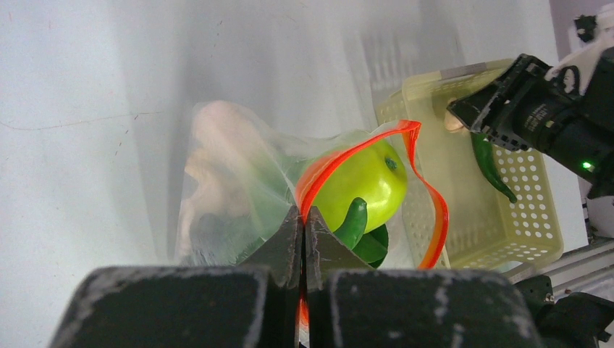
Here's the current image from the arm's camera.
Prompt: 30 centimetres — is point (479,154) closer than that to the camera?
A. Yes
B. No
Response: B. No

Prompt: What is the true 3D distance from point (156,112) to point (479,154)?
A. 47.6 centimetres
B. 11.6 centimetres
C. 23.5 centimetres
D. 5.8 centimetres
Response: A. 47.6 centimetres

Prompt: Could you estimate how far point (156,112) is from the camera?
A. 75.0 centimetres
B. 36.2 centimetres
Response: B. 36.2 centimetres

